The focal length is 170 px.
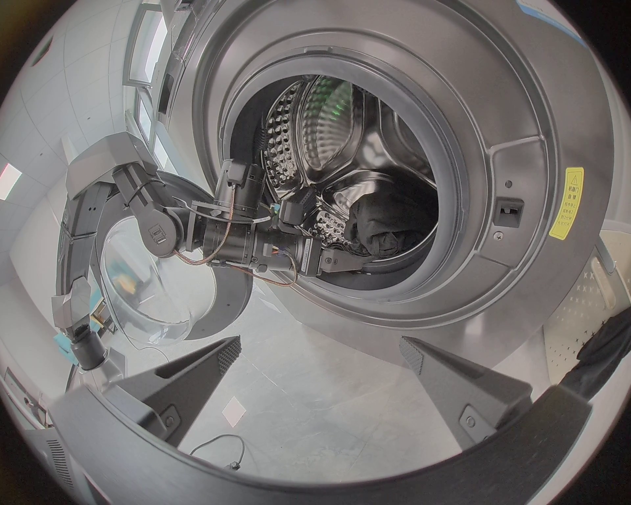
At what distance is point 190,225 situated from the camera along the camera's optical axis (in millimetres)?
163

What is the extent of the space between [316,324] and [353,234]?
0.293 meters

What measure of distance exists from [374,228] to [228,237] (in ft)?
0.846

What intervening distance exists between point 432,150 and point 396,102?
0.039 metres

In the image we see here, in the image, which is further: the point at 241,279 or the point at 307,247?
the point at 241,279

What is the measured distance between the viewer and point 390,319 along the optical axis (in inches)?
10.03

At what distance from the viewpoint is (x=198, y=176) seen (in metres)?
0.298

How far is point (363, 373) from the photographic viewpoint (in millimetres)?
416

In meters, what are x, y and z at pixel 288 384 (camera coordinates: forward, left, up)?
(0.458, 0.087, -0.426)

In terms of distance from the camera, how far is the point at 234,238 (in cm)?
18.5

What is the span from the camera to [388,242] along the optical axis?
0.307m

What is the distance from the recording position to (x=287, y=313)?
70.0 cm

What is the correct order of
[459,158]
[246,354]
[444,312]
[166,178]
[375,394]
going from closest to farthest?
1. [459,158]
2. [444,312]
3. [166,178]
4. [375,394]
5. [246,354]

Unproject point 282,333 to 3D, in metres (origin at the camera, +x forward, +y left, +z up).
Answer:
(0.628, 0.129, -0.323)

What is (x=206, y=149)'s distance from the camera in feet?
0.745

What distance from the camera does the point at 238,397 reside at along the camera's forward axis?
0.457 m

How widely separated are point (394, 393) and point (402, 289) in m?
0.369

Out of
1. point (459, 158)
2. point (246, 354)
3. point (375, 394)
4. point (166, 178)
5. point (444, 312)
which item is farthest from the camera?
point (246, 354)

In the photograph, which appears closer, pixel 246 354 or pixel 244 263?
pixel 244 263

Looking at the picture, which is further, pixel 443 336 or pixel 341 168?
pixel 341 168

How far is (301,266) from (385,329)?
0.642ft

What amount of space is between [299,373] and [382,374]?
25.6cm

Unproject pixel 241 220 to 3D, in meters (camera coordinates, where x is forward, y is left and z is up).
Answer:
(0.181, 0.083, 0.035)
